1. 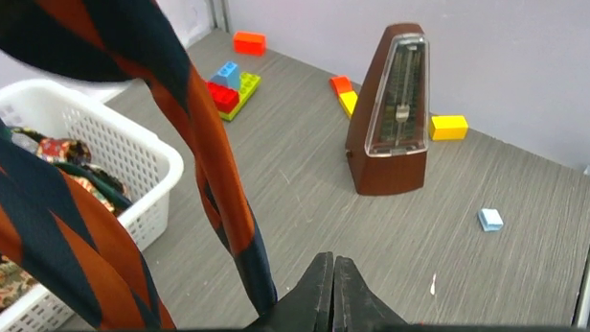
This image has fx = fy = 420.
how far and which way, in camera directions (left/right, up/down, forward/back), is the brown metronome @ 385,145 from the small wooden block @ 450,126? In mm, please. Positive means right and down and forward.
-108, 46, -107
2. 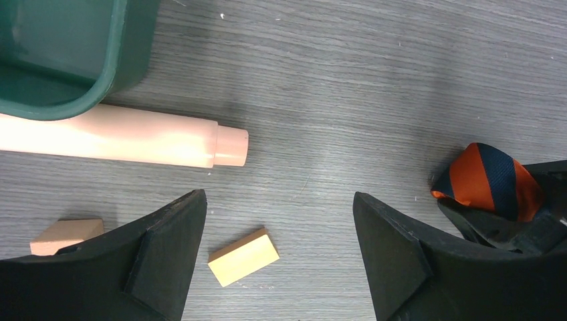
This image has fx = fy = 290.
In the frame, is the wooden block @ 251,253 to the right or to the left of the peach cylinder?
right
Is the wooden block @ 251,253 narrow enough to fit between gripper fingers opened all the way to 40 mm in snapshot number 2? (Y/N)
Y
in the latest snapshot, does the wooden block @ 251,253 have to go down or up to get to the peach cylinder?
up
